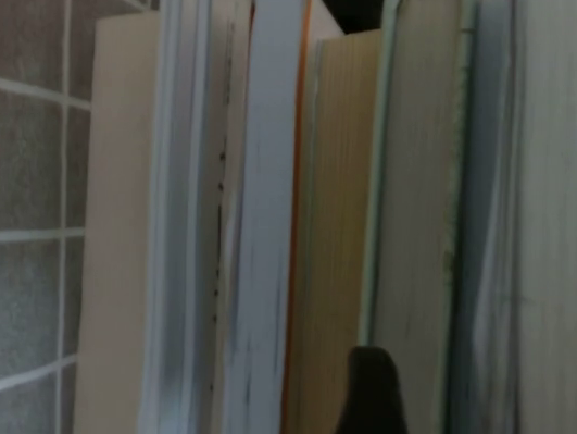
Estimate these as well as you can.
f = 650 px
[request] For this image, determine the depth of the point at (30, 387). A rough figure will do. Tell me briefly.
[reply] Roughly 18 cm from the viewpoint.
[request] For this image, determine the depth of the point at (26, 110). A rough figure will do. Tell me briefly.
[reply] Roughly 18 cm from the viewpoint.
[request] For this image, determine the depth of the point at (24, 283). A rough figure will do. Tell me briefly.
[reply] Roughly 18 cm from the viewpoint.
